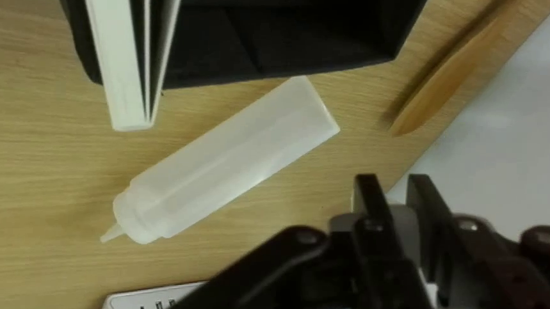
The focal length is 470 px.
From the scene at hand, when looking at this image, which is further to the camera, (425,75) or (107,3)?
(425,75)

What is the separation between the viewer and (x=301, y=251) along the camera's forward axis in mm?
113

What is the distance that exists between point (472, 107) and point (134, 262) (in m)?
0.37

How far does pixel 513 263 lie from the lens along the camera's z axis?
0.324 ft

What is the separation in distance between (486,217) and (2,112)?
0.45 meters

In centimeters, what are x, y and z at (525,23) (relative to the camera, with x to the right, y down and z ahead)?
(22.4, -11.7, 40.2)

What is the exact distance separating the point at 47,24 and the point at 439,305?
220 millimetres

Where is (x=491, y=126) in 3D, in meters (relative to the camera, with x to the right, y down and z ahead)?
(0.228, -0.030, 0.478)

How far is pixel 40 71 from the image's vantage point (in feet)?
0.85

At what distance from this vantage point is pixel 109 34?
0.429 feet

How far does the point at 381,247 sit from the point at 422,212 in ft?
0.12

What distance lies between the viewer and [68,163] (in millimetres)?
313

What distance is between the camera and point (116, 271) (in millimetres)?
438

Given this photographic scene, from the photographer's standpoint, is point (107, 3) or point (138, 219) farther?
point (138, 219)

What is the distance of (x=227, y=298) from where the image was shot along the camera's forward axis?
0.10 metres

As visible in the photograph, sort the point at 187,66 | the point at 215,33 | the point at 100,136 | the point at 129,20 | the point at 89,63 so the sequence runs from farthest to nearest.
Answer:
the point at 100,136 → the point at 215,33 → the point at 187,66 → the point at 89,63 → the point at 129,20

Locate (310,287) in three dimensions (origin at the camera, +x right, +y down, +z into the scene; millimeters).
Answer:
(9, 34, 119)

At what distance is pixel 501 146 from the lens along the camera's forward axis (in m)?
0.48

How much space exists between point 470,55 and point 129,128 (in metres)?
0.32

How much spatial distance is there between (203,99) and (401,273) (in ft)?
0.79

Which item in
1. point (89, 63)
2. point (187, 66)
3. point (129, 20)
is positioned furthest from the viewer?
point (187, 66)

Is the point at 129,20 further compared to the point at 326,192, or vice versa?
the point at 326,192

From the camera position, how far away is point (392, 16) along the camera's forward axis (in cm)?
25.3
